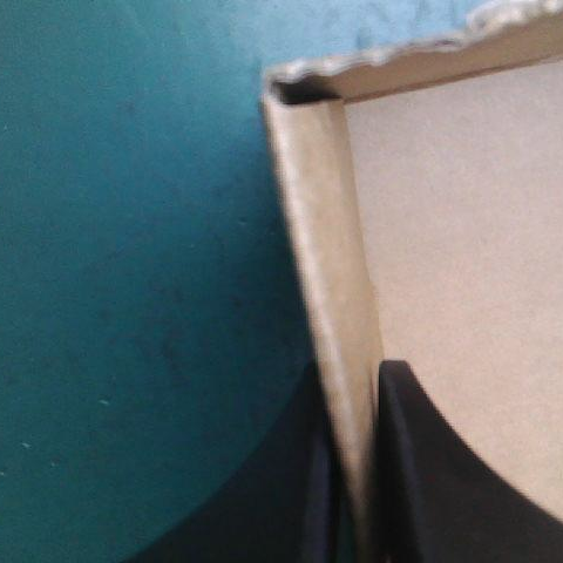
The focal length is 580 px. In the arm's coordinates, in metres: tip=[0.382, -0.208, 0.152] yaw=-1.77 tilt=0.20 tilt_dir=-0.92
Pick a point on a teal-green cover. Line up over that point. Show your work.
Teal-green cover: at (126, 257)
Where the gripper would land: (330, 306)
Gap right in the picture ≈ -0.062 m
Gap up in the picture ≈ 0.019 m
Picture right, in the arm's axes = (cos(yaw), sin(yaw)) = (cos(-1.77), sin(-1.77)) = (-0.198, -0.980)
Picture up, in the arm's axes = (-sin(yaw), cos(yaw)) = (0.980, -0.198)
Move = gap right × picture right + gap up × picture up = -0.062 × (-0.198, -0.980) + 0.019 × (0.980, -0.198) = (0.031, 0.057) m
New position = tip + move = (0.382, -0.208) + (0.031, 0.057) = (0.413, -0.151) m
Distance to move = √(0.031² + 0.057²) = 0.065 m
Already lined up (within 0.02 m)? 0.065 ≥ 0.02, so no
